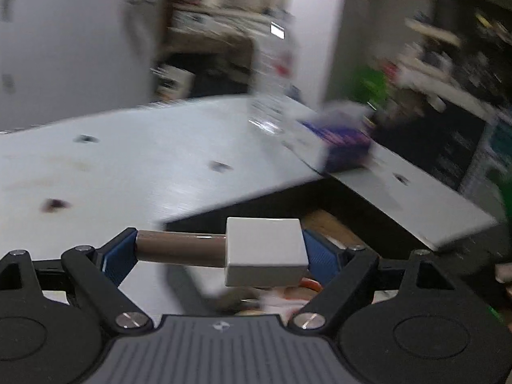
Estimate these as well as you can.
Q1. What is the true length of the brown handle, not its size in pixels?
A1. 3.9 cm

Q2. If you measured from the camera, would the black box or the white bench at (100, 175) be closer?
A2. The black box

